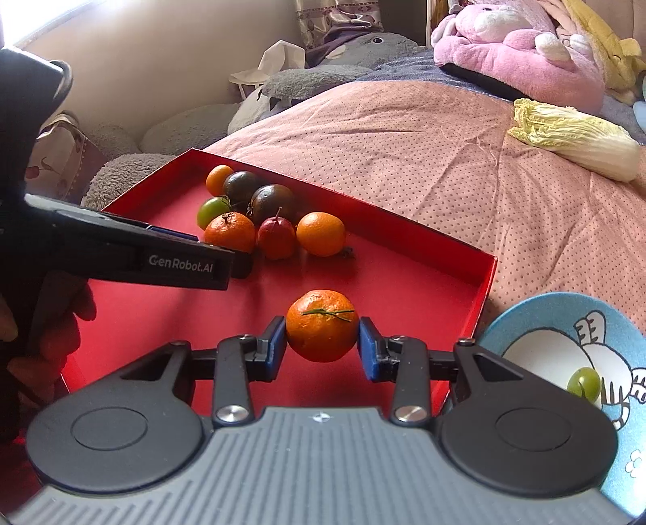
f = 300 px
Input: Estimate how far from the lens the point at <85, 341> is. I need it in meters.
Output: 0.189 meters
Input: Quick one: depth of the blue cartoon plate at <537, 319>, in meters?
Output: 0.162 meters
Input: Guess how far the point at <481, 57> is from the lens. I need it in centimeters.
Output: 40.1 centimeters
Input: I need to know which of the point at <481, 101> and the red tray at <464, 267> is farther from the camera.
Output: The point at <481, 101>
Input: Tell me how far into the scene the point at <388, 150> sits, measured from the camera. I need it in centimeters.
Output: 32.4 centimeters
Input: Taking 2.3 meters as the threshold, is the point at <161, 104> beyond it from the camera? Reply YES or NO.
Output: NO
